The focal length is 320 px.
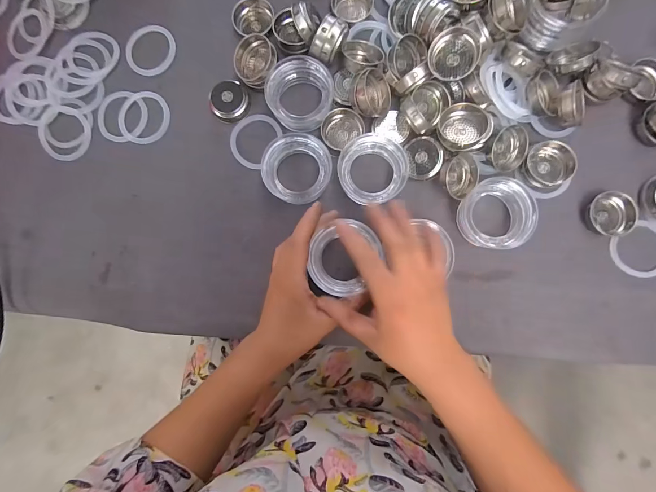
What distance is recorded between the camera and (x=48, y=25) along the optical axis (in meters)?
0.372

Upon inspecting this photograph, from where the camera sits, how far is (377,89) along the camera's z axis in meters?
0.339

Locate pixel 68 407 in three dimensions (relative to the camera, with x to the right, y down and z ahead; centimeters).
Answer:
(-86.4, 53.8, 107.8)

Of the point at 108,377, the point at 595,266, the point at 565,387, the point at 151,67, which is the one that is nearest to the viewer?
the point at 595,266

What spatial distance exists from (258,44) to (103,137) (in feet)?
0.659

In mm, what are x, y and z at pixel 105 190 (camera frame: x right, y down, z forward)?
(-244, -61, 357)

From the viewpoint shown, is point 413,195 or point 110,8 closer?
point 413,195

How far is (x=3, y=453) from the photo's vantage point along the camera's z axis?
1093 mm

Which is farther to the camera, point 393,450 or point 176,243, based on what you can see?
point 176,243

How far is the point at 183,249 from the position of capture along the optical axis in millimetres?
368

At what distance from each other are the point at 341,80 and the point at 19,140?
367mm

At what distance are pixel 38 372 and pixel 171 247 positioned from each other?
3.489ft

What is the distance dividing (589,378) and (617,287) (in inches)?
34.00

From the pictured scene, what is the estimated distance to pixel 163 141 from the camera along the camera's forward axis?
1.181ft

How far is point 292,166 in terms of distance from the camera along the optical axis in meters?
0.347

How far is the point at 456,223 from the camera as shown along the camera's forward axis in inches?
13.27

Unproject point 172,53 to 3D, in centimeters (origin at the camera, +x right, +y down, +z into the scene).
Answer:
(-17.5, -21.7, 36.6)

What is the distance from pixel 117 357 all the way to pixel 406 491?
3.849 ft

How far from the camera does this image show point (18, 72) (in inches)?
14.71

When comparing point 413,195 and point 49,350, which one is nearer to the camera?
point 413,195

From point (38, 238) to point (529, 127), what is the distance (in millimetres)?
541

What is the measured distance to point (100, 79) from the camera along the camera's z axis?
369mm

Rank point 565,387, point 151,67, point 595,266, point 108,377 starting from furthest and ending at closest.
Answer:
point 108,377, point 565,387, point 151,67, point 595,266
